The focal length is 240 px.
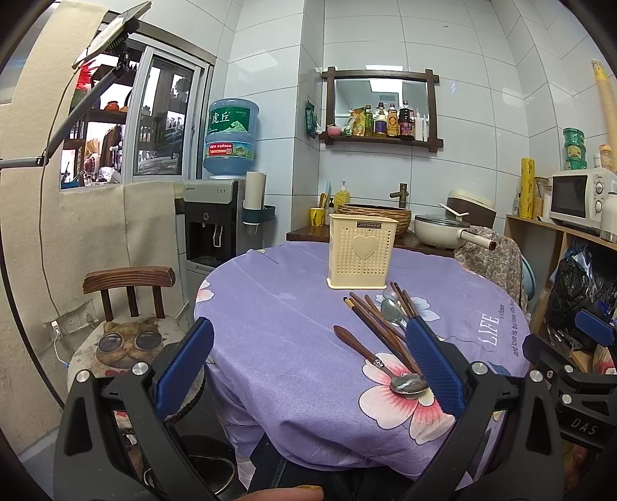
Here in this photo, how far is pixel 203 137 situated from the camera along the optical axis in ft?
3.697

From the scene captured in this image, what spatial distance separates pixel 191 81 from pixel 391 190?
1.368m

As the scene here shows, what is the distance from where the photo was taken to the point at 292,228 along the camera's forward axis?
4.057 ft

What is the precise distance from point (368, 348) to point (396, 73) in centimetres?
158.5

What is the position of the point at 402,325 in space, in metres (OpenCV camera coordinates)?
(0.157, 0.126, 0.360)

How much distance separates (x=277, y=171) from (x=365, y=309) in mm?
946

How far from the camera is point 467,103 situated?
1057 mm

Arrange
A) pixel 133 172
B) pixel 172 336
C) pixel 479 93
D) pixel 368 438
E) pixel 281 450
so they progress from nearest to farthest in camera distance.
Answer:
1. pixel 368 438
2. pixel 281 450
3. pixel 172 336
4. pixel 133 172
5. pixel 479 93

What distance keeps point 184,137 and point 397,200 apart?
1286 mm

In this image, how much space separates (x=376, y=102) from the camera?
127.7 centimetres

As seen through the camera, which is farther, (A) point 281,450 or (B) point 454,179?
(B) point 454,179

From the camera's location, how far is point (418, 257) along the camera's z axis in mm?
764

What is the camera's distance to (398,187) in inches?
53.49

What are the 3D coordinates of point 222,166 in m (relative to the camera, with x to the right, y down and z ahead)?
(-0.406, -0.392, 1.026)

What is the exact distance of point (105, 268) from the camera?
69.8 cm

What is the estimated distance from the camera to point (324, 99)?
4.489 ft

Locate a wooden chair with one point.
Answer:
(129, 308)

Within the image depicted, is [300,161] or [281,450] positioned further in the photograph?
[300,161]
